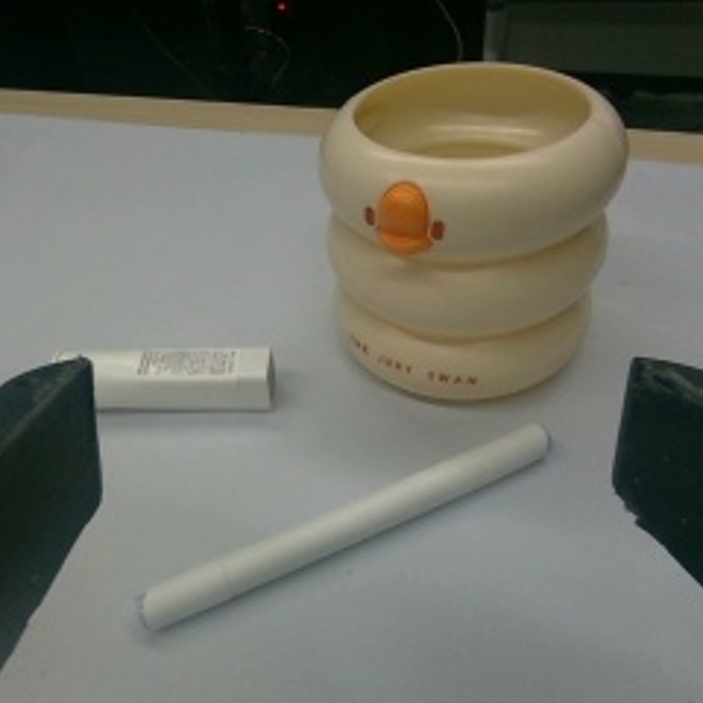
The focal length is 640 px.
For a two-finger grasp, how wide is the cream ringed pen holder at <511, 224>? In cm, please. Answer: 9.5
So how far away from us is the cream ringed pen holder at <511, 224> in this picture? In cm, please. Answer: 18.8
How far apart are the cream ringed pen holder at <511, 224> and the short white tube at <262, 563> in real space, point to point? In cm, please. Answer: 12.7
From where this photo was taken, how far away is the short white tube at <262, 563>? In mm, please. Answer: 195
